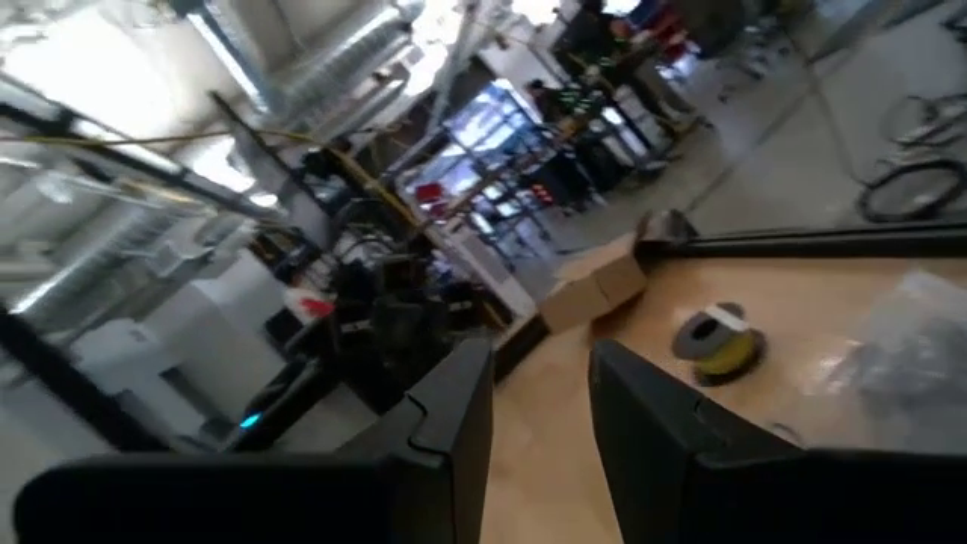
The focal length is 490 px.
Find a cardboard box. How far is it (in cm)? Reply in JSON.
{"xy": [602, 278], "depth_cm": 59.7}
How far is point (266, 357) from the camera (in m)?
4.75
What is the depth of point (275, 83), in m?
4.24
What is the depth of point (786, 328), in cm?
39.4
